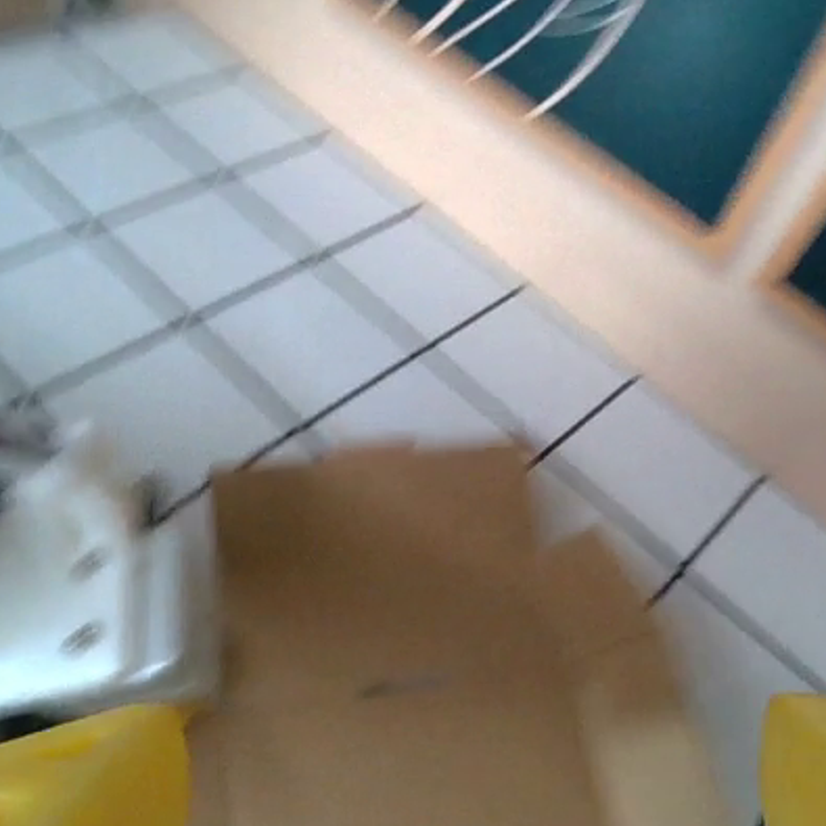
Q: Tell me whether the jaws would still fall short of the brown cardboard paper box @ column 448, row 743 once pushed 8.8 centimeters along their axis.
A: yep
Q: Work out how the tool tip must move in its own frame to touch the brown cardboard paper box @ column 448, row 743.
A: left 0.4 centimeters / down 20.8 centimeters / forward 19.6 centimeters
